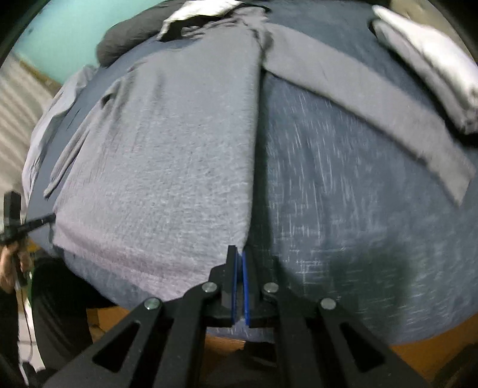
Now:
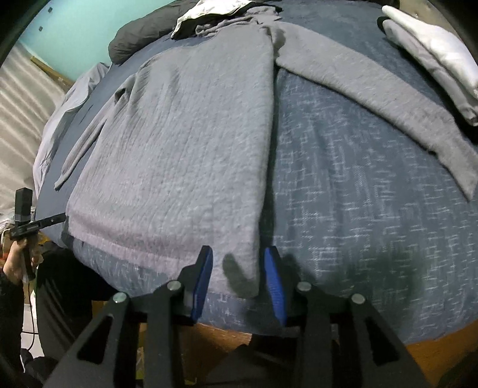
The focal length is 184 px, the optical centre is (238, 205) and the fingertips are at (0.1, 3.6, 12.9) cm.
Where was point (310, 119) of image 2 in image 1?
[297, 127]
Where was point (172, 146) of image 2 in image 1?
[157, 156]
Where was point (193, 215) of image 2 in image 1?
[181, 232]
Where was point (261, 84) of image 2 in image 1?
[246, 87]
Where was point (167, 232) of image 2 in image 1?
[155, 247]
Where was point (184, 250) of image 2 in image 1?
[169, 269]
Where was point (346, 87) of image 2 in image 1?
[334, 92]
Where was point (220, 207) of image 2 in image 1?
[208, 223]
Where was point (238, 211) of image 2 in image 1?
[227, 230]
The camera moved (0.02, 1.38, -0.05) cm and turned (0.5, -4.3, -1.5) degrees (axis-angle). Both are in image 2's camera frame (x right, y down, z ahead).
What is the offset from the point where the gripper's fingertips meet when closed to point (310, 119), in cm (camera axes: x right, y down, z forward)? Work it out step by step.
Match in image 1: (297, 127)
Lens distortion: too large to triangulate
Depth ≈ 17.6 cm
Right of the camera ≈ 8.0 cm
Down from the camera ≈ -9.5 cm
From the fingertips = (right, down, depth) - fingertips = (8.0, -9.5, 17.6) - (0.1, 3.6, 12.9) = (7.9, -13.1, 4.7) cm
Is that point where the fingertips would close? no
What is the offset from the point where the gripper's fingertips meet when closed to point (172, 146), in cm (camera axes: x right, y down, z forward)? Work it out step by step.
Match in image 1: (157, 156)
Lens distortion: small
With the camera's turn undone = (157, 156) rotated by (-0.5, 4.3, 1.5) degrees = (174, 157)
Disparity in y = 157 - 146 = 11 px
Pixels from centre = 157 - 205 = -48 px
Depth = (focal length * move down - pixels from centre * move ahead) / disparity = (184 * 1.38 - (-48) * (-0.05)) / 11 = (253.92 - 2.4) / 11 = 251.52 / 11 = 22.9 cm
Right of the camera ≈ -9.0 cm
Down from the camera ≈ -7.9 cm
From the fingertips = (right, down, depth) - fingertips = (-9.0, -7.9, 22.9) - (0.1, 3.6, 12.9) = (-9.1, -11.5, 10.0) cm
Is that point where the fingertips would close? no
